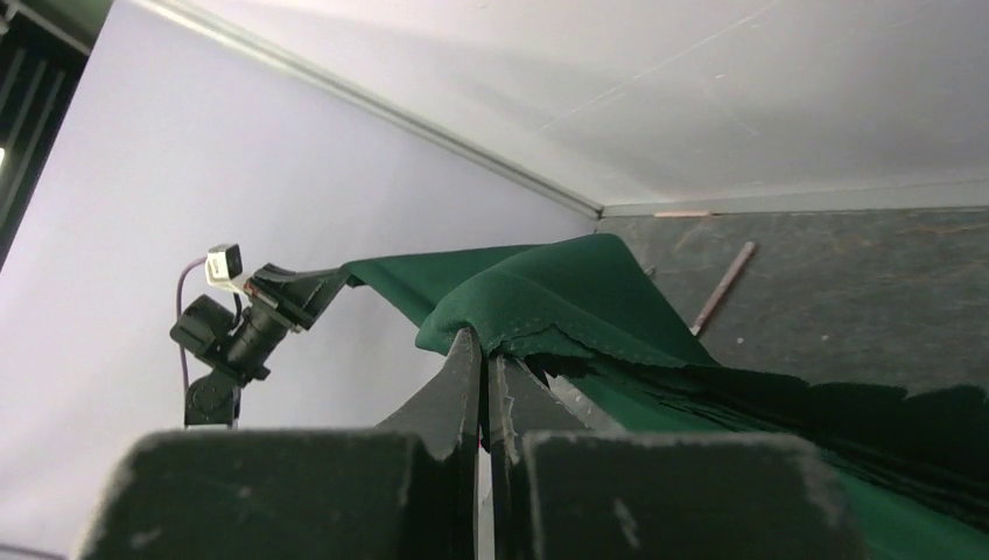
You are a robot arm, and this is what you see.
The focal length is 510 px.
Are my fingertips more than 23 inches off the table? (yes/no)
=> No
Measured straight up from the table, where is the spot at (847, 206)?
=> Around 0.0 inches
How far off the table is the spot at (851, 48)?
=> Around 6.8 inches
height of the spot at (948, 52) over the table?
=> Around 5.6 inches
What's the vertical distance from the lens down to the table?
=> Around 16.2 inches
